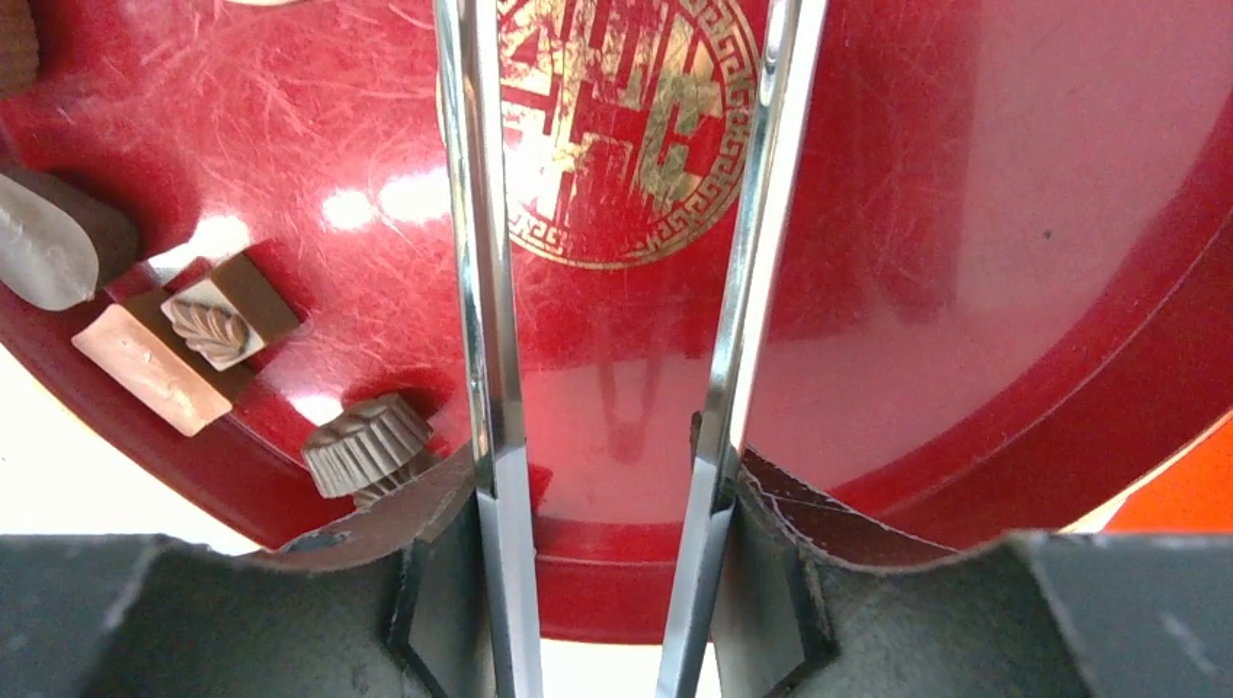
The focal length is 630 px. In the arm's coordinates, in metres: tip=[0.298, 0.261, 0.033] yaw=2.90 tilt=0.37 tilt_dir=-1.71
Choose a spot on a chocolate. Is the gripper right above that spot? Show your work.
Chocolate: pixel (130, 342)
Going straight down, the gripper lands at: (610, 372)
Offset right in the image ≈ -0.119 m
Offset up in the image ≈ 0.014 m
Image right, in the arm's axes = (cos(yaw), sin(yaw)) = (cos(2.90), sin(2.90)) = (-0.971, 0.239)
Image up, in the arm's axes = (-sin(yaw), cos(yaw)) = (-0.239, -0.971)
Move = offset right × image right + offset up × image up = -0.119 × (-0.971, 0.239) + 0.014 × (-0.239, -0.971) = (0.112, -0.042) m
Goal = tip + move = (0.298, 0.261) + (0.112, -0.042) = (0.410, 0.219) m
Distance to move = √(0.112² + (-0.042)²) = 0.120 m
Lined up (within 0.02 m)? 0.120 ≥ 0.02, so no
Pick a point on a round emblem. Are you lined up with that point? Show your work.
Round emblem: pixel (627, 71)
Going straight down, the gripper lands at: (610, 372)
Offset right in the image ≈ 0.003 m
Offset up in the image ≈ 0.075 m
Image right, in the arm's axes = (cos(yaw), sin(yaw)) = (cos(2.90), sin(2.90)) = (-0.971, 0.239)
Image up, in the arm's axes = (-sin(yaw), cos(yaw)) = (-0.239, -0.971)
Move = offset right × image right + offset up × image up = 0.003 × (-0.971, 0.239) + 0.075 × (-0.239, -0.971) = (-0.021, -0.072) m
Goal = tip + move = (0.298, 0.261) + (-0.021, -0.072) = (0.277, 0.189) m
Distance to move = √((-0.021)² + (-0.072)²) = 0.075 m
Lined up (within 0.02 m)? 0.075 ≥ 0.02, so no
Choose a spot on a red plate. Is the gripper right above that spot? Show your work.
Red plate: pixel (999, 362)
Going straight down, the gripper lands at: (610, 372)
Offset right in the image ≈ 0.099 m
Offset up in the image ≈ 0.007 m
Image right, in the arm's axes = (cos(yaw), sin(yaw)) = (cos(2.90), sin(2.90)) = (-0.971, 0.239)
Image up, in the arm's axes = (-sin(yaw), cos(yaw)) = (-0.239, -0.971)
Move = offset right × image right + offset up × image up = 0.099 × (-0.971, 0.239) + 0.007 × (-0.239, -0.971) = (-0.098, 0.017) m
Goal = tip + move = (0.298, 0.261) + (-0.098, 0.017) = (0.200, 0.278) m
Distance to move = √((-0.098)² + 0.017²) = 0.099 m
Lined up (within 0.02 m)? 0.099 ≥ 0.02, so no
